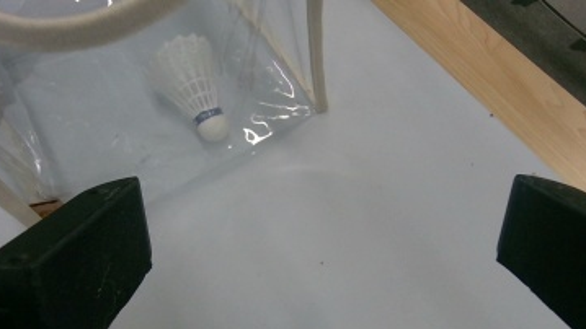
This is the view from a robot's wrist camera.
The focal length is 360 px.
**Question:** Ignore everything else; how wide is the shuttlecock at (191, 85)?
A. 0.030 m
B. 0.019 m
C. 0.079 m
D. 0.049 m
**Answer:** D.

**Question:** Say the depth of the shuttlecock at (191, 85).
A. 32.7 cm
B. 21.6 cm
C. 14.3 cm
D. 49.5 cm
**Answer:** A.

